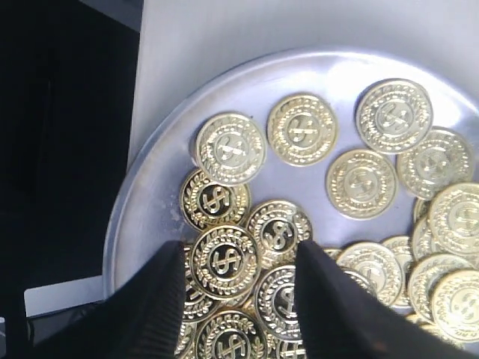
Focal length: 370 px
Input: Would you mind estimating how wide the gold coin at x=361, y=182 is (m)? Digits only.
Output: 0.034
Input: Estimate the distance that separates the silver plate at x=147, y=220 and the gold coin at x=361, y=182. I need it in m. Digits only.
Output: 0.104
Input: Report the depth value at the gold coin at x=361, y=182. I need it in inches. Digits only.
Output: 7.1
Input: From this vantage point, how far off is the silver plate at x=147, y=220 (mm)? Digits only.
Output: 173
